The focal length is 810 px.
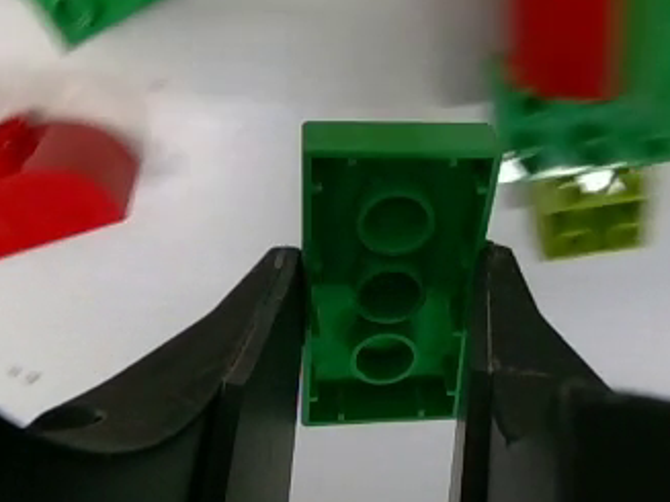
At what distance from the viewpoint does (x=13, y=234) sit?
0.624 feet

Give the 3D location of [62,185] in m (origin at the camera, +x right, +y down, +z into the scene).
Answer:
(-0.061, -0.015, 0.186)

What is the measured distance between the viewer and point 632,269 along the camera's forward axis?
0.26 metres

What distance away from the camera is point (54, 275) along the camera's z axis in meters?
0.23

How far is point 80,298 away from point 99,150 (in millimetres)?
56

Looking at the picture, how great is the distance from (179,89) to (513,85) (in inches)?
3.38

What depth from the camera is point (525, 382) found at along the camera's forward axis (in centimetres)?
8.5

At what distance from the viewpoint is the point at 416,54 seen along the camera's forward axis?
8.32 inches

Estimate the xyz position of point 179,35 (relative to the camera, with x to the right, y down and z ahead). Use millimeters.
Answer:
(-39, -54, 202)

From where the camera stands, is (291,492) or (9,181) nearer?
(291,492)

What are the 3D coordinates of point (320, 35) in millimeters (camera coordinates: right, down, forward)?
(-4, -56, 206)

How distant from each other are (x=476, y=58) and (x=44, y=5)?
4.28 inches

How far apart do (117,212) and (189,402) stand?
0.386 ft

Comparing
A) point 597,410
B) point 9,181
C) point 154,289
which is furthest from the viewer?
point 154,289

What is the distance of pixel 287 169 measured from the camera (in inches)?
8.83

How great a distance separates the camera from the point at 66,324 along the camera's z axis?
0.795 feet

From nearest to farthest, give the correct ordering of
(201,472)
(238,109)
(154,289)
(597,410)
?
(597,410)
(201,472)
(238,109)
(154,289)

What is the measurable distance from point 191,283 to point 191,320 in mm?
13

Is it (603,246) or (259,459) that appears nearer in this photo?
(259,459)

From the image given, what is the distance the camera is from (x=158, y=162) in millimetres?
219

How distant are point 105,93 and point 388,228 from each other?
0.350ft

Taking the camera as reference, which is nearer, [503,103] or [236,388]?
[236,388]

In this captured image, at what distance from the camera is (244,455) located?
0.08m
